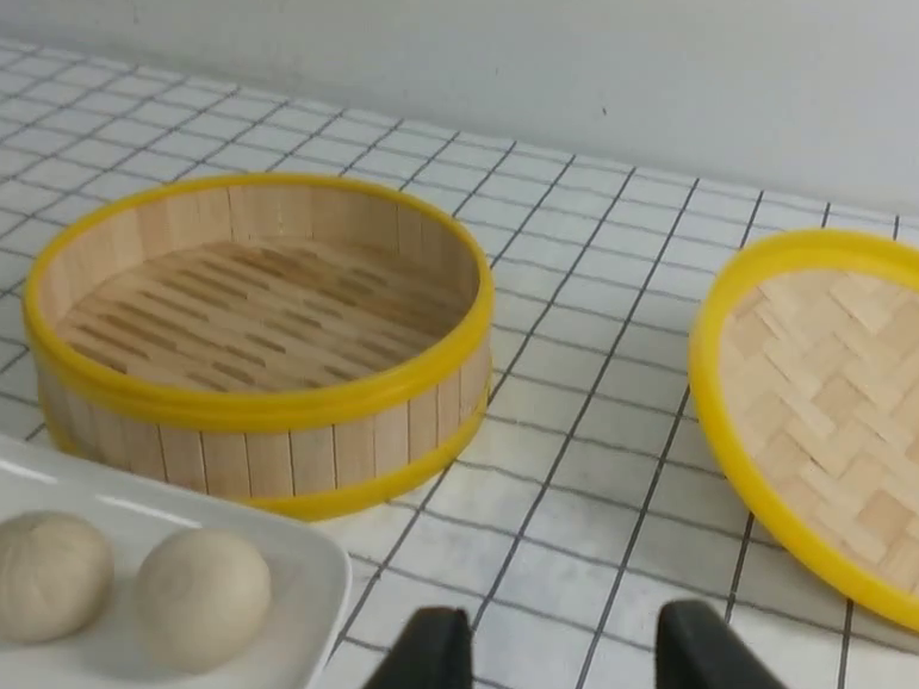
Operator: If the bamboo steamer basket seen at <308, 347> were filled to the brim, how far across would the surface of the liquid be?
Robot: 202 millimetres
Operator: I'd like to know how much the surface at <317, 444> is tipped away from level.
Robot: 90 degrees
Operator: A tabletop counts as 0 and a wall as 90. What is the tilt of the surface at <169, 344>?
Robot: 6 degrees
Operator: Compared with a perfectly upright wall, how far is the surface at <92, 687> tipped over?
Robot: 88 degrees
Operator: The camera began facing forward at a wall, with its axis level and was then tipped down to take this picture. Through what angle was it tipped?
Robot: 34 degrees
